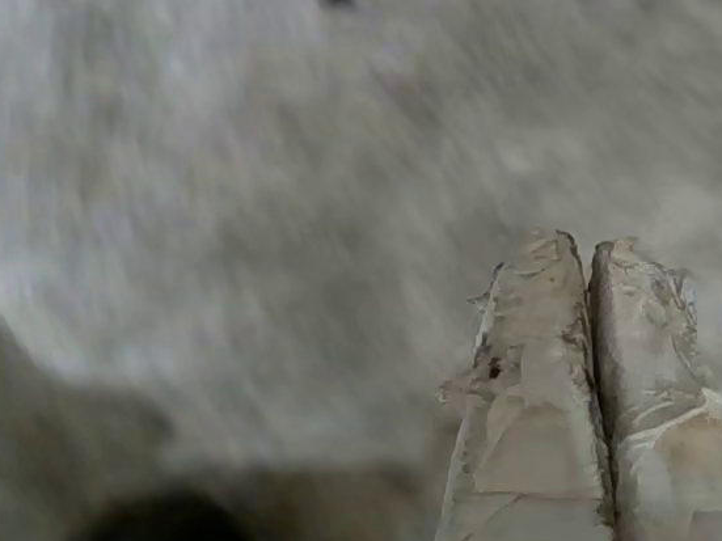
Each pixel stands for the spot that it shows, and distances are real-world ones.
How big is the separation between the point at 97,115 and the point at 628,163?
0.246 metres

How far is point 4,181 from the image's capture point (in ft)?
1.501

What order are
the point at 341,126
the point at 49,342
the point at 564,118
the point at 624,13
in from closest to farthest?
the point at 624,13 < the point at 564,118 < the point at 341,126 < the point at 49,342

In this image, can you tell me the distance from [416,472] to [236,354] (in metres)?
0.123

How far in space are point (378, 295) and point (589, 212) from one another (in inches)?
4.60

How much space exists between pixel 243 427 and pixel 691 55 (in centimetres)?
32.2

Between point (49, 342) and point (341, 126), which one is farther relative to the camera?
point (49, 342)

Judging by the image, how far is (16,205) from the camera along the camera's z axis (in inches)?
18.26

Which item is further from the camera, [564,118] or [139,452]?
[139,452]

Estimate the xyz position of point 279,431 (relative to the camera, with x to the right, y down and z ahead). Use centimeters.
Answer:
(-4.6, 9.5, 50.4)

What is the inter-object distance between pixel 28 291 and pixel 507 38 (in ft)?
0.973

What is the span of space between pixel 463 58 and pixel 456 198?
6.6 cm

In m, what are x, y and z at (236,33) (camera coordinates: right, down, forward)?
(-0.052, -0.101, 0.385)

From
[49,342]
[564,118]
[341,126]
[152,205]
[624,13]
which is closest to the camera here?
[624,13]

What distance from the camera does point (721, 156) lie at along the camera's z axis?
351mm

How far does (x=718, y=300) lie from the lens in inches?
15.20

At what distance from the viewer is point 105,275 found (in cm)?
47.3

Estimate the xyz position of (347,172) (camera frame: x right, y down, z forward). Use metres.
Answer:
(-0.005, -0.045, 0.404)

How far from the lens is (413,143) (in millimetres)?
388

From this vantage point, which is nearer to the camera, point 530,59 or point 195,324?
point 530,59

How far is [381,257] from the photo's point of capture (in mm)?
423

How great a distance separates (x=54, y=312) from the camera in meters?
0.496

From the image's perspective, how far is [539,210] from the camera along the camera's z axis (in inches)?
15.25
